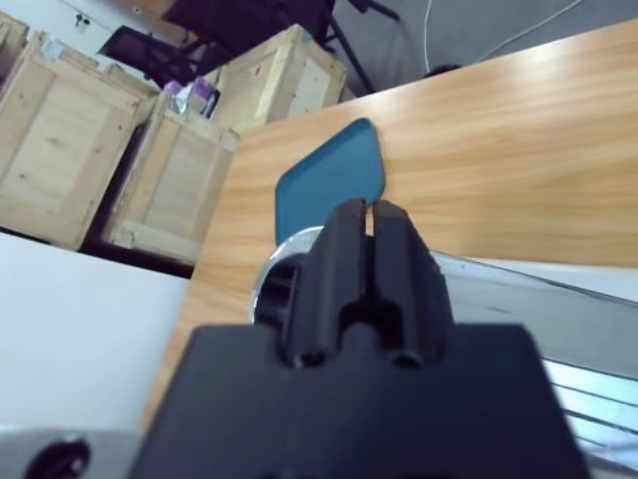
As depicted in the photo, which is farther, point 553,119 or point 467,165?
point 467,165

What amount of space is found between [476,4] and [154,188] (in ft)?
4.972

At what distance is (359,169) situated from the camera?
1.970ft

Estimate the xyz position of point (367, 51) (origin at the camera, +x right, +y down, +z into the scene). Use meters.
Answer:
(0.262, -1.013, 2.077)

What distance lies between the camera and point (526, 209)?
1.285 ft

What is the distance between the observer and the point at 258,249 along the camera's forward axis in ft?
2.406

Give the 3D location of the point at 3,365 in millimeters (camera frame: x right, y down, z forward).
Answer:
(-559, 223, 746)

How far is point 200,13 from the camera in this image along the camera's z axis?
154.9cm

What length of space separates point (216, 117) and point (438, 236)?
135.0 centimetres

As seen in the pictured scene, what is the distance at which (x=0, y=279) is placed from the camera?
0.744 metres

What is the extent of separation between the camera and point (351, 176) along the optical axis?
0.608 m

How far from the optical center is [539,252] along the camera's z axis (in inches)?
14.51

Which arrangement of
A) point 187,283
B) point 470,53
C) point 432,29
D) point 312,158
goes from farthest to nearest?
point 432,29
point 470,53
point 187,283
point 312,158

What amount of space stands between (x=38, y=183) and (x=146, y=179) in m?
0.220

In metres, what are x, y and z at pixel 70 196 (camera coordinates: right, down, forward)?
(-0.579, -0.101, 0.974)

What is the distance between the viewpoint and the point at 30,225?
3.038 ft

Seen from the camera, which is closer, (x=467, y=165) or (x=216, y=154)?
(x=467, y=165)

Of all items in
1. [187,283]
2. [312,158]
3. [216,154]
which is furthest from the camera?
[216,154]

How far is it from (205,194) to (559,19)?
135.4 cm

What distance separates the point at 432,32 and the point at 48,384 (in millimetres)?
1881

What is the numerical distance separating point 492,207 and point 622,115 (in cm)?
15.1

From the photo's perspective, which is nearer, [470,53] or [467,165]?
[467,165]

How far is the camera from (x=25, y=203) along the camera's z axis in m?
0.919
